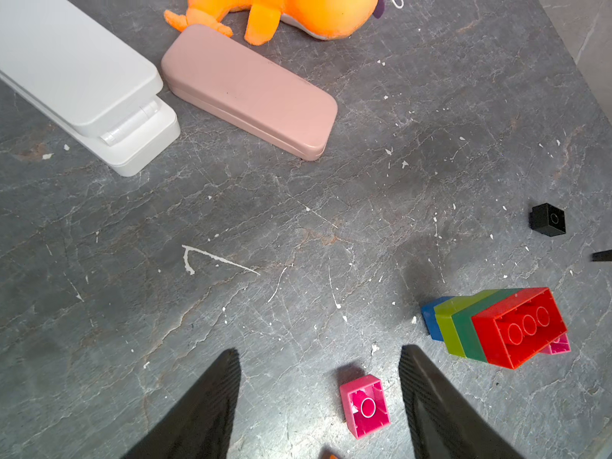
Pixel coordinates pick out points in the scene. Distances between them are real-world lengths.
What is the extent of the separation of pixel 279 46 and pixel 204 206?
0.661 ft

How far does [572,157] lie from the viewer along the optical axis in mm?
393

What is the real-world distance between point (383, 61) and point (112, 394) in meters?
0.43

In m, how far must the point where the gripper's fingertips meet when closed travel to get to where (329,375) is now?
0.15

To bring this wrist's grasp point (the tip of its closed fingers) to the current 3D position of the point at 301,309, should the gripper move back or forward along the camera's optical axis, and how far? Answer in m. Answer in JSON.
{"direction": "forward", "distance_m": 0.138}

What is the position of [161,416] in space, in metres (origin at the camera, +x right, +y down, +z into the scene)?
(-0.103, 0.125, 0.195)

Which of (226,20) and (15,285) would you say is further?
(226,20)

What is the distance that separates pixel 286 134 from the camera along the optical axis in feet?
0.80

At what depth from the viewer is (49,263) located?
201 millimetres

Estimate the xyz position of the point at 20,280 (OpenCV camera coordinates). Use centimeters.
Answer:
(-20.1, 3.3, 19.5)

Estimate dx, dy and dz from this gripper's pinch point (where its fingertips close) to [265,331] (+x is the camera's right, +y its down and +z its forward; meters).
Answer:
(-0.039, 0.034, 0.127)

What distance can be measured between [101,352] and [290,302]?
0.14 m

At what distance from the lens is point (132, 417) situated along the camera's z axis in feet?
0.63

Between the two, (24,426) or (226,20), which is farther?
(226,20)

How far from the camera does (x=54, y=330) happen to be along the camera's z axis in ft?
0.63

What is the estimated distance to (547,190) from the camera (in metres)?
0.36

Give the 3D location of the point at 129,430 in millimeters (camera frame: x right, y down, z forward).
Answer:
(-121, 130, 190)

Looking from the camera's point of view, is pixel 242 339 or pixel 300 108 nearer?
pixel 242 339

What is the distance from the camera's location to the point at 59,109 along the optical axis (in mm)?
165

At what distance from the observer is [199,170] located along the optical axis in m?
0.24

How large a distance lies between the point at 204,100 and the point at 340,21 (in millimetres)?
165

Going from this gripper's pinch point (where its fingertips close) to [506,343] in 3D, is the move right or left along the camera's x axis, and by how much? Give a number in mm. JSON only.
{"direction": "right", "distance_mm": 130}

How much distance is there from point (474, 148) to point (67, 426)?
47.8 cm

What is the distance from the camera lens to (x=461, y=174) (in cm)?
32.2

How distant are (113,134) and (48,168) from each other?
0.07m
